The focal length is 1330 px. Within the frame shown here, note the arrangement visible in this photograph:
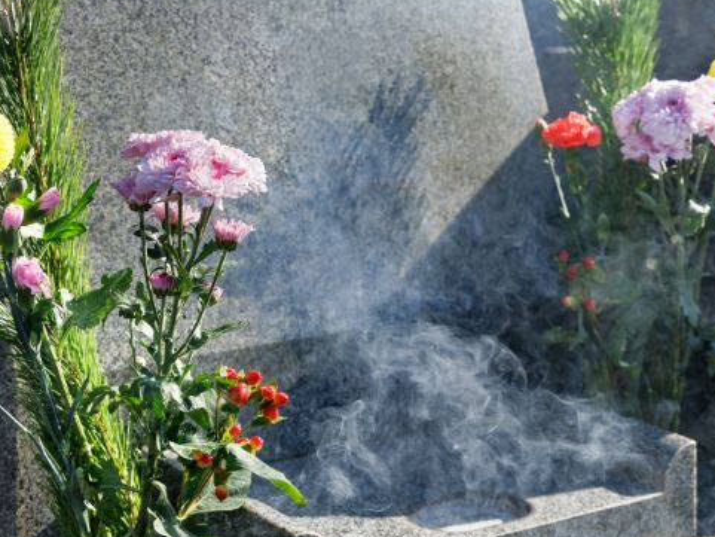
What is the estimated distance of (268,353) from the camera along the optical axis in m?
3.61

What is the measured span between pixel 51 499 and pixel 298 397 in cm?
83

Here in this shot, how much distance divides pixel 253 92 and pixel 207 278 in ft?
1.82

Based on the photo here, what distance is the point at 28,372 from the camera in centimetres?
268

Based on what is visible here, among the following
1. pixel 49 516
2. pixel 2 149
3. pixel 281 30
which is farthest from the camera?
pixel 281 30

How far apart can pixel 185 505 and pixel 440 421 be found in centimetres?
107

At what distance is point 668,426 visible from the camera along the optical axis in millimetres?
3932

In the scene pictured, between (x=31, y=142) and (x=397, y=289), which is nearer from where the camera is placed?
(x=31, y=142)

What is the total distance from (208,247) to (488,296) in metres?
1.65

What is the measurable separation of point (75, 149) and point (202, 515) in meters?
0.86

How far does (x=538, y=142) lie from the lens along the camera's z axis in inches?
172

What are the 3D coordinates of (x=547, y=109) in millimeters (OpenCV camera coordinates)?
(656, -549, 4583)

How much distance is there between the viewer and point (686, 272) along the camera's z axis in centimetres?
382

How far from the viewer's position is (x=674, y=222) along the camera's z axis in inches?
149

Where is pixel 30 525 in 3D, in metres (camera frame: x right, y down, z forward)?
(-0.79, 0.62, 3.19)

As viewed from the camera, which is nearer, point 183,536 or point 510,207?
point 183,536

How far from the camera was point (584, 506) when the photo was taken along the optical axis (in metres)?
3.17

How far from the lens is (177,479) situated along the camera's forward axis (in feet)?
9.74

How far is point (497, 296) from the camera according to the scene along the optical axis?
4127 millimetres

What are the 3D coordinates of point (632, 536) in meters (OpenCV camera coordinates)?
(0.67, 0.65, 3.23)

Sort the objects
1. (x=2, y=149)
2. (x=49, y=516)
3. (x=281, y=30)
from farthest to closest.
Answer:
(x=281, y=30), (x=49, y=516), (x=2, y=149)

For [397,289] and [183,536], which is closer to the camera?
[183,536]

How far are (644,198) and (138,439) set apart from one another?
1584 mm
